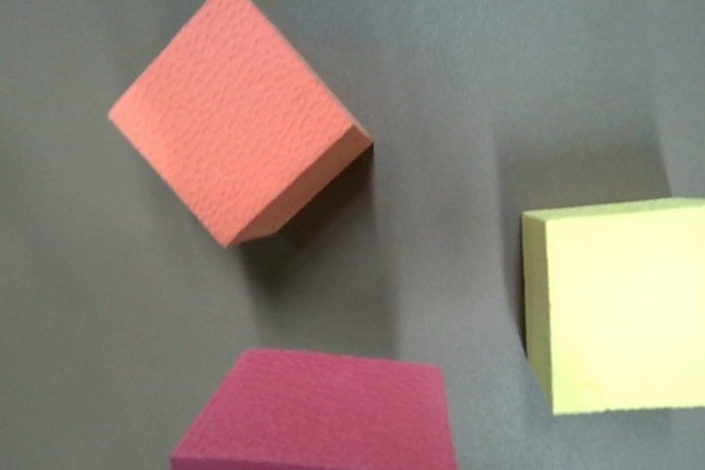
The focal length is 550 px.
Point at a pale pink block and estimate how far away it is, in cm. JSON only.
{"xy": [230, 113], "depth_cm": 17.5}
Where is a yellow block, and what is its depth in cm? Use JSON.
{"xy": [640, 285], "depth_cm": 16.8}
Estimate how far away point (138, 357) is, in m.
0.264
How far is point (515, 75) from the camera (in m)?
0.217
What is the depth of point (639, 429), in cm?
23.6
